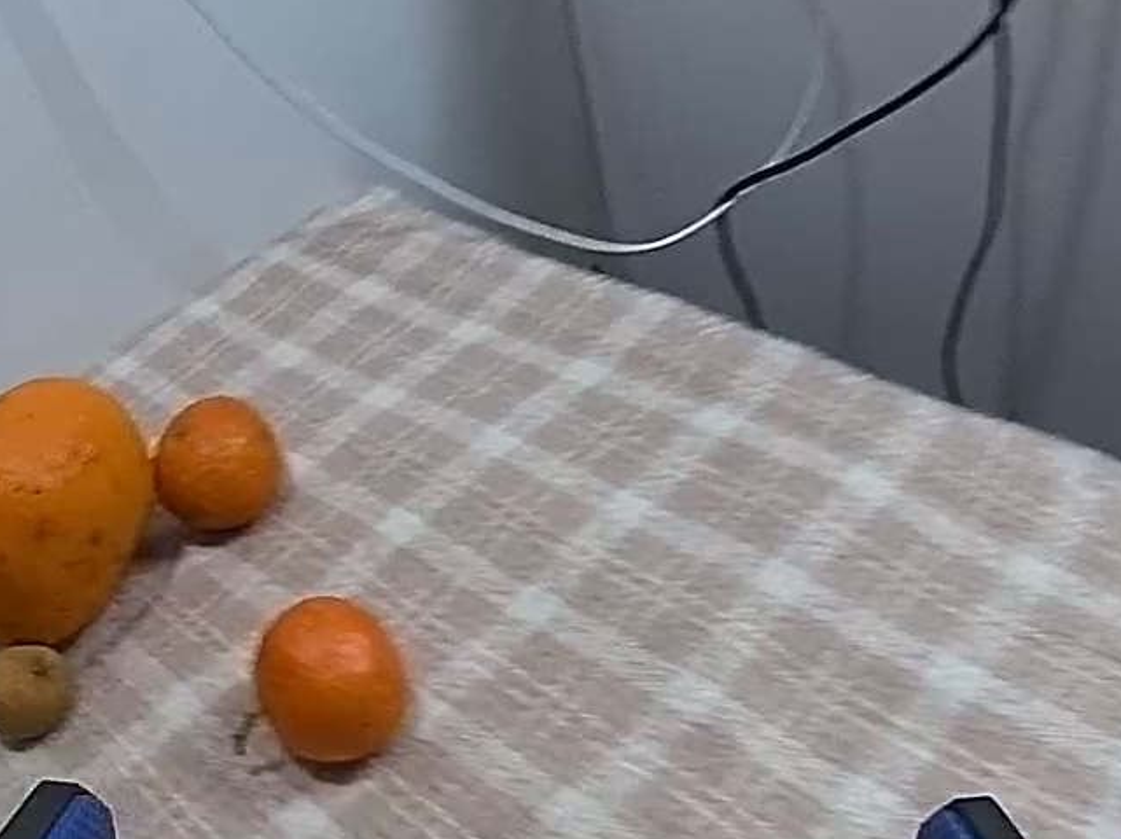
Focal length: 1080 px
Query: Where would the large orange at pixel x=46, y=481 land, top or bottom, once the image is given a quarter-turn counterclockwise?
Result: bottom
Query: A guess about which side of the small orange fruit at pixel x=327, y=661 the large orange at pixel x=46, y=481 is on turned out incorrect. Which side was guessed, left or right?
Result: right
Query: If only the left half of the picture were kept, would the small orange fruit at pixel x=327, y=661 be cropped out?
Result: no
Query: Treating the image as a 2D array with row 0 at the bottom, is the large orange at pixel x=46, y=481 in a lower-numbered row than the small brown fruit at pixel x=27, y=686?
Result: no
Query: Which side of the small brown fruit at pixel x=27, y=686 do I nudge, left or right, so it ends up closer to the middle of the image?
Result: left
